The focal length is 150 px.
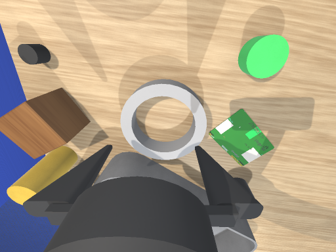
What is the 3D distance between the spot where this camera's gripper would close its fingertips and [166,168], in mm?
99

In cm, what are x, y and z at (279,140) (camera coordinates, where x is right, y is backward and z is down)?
(15.6, -20.6, 2.1)

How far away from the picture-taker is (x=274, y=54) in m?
0.136

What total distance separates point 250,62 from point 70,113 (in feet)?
0.671

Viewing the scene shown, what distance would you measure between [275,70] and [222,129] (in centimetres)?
8.8

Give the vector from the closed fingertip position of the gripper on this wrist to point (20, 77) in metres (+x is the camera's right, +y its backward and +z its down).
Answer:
(-0.162, -0.024, -0.081)

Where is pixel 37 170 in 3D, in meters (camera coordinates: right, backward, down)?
(-0.162, -0.181, 0.055)

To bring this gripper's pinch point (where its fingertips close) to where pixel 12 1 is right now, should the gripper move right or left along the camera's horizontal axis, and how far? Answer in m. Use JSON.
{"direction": "left", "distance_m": 0.135}

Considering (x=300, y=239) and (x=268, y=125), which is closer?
(x=268, y=125)

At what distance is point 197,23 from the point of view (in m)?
0.144

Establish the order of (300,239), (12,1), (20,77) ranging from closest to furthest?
(12,1)
(20,77)
(300,239)

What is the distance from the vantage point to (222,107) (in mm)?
185

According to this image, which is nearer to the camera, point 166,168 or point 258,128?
point 258,128

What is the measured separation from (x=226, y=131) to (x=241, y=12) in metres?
0.130

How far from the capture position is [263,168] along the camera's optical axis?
23.3cm

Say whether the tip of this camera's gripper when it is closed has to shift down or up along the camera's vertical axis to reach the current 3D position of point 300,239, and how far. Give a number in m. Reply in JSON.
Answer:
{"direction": "down", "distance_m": 0.235}

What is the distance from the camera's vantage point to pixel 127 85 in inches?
6.93

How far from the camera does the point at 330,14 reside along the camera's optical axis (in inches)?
5.39

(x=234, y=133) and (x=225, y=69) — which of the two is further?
(x=234, y=133)

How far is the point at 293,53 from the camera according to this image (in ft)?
0.503

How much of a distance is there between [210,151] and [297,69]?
0.457 ft

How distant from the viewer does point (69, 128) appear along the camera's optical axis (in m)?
0.166

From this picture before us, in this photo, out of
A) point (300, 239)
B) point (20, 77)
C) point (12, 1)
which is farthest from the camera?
point (300, 239)

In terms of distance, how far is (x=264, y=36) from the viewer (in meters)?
0.130

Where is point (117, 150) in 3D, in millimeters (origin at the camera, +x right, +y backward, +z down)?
(-77, -225, 38)

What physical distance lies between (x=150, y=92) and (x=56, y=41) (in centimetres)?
11.4

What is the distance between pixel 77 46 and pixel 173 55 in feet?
0.340
